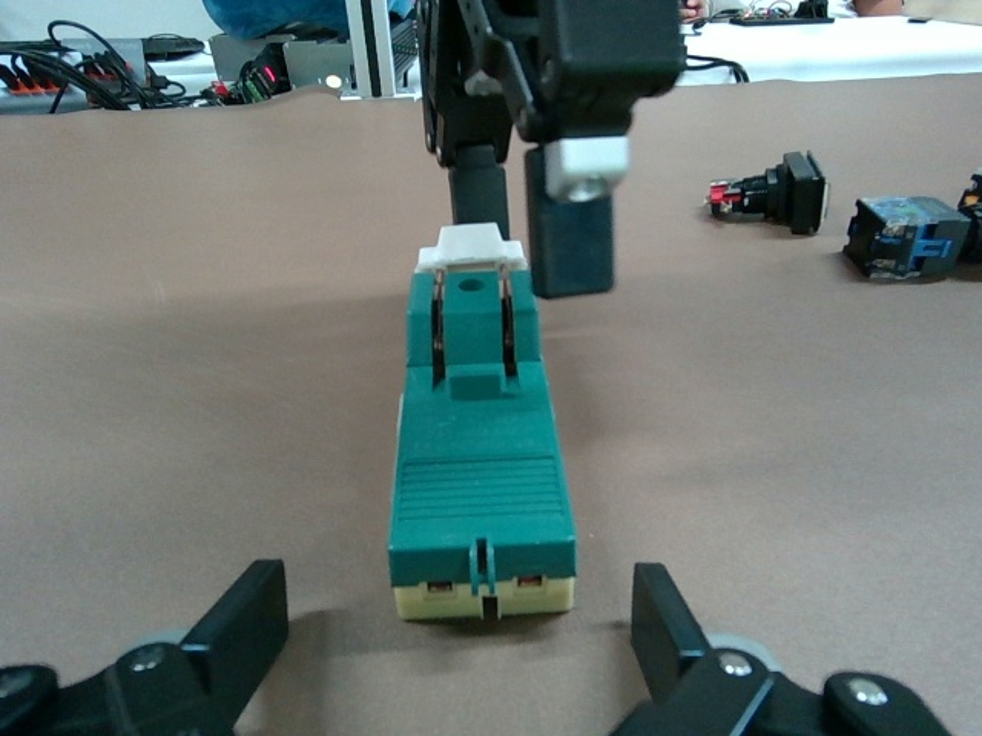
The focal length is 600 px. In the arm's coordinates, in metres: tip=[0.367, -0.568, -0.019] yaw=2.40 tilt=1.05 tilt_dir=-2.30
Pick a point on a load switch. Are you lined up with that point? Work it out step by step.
Load switch: at (479, 445)
Where the gripper would land, going straight down: (458, 599)
Offset right in the image ≈ 0.007 m
Offset up in the image ≈ 0.020 m
Image right, in the arm's axes = (cos(yaw), sin(yaw)) = (cos(2.40), sin(2.40)) = (-0.737, 0.675)
Image up, in the arm's axes = (-sin(yaw), cos(yaw)) = (-0.675, -0.737)
Move = offset right * image right + offset up * image up = 0.007 * (-0.737, 0.675) + 0.020 * (-0.675, -0.737) = (-0.019, -0.010) m
New position = tip + move = (0.367, -0.568) + (-0.019, -0.010) = (0.348, -0.578) m
Distance to move = sqrt((-0.019)^2 + (-0.010)^2) = 0.021 m
Lined up (within 0.02 m)? 0.021 >= 0.02, so no
